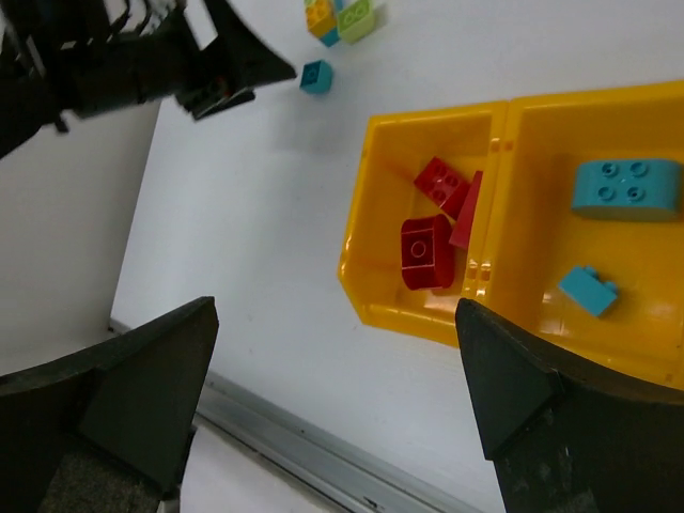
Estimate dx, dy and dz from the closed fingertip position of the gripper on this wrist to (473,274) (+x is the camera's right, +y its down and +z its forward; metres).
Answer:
(0.087, -0.005, 0.127)

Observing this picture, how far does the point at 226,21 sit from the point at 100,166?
1.769ft

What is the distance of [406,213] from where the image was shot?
1.312 ft

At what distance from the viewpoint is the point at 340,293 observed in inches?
17.43

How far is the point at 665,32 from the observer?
301 mm

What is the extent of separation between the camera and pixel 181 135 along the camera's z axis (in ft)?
2.360

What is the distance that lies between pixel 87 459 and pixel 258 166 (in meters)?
0.522

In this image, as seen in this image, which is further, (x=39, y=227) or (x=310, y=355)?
(x=39, y=227)

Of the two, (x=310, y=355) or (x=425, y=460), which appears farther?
(x=310, y=355)

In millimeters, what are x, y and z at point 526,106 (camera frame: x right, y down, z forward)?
(115, -97, 274)

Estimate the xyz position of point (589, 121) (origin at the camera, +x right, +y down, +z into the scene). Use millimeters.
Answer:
(153, -85, 267)

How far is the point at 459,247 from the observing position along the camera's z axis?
1.189ft

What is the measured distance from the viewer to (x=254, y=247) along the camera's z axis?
542 mm

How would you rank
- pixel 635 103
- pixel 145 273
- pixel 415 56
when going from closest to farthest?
1. pixel 635 103
2. pixel 415 56
3. pixel 145 273

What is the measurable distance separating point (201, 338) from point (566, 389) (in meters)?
0.105

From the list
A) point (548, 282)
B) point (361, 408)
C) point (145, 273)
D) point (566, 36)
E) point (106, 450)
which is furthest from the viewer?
point (145, 273)

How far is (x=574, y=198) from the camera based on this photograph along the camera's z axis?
0.943ft

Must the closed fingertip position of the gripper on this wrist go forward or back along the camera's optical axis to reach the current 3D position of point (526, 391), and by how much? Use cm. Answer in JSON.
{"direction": "back", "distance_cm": 6.0}

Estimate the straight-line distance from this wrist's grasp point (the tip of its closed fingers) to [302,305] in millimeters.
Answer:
330

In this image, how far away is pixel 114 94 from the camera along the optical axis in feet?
1.116

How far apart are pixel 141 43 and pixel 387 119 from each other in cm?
21.7

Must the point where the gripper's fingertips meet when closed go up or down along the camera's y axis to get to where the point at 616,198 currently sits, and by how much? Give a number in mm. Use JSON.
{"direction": "up", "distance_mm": 55}

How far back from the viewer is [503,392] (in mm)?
102

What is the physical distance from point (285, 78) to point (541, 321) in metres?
0.339

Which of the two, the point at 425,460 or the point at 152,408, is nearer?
the point at 152,408

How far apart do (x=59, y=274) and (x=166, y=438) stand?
0.798 meters

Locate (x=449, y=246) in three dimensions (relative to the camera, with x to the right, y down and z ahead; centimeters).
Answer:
(8.3, -0.6, 35.4)
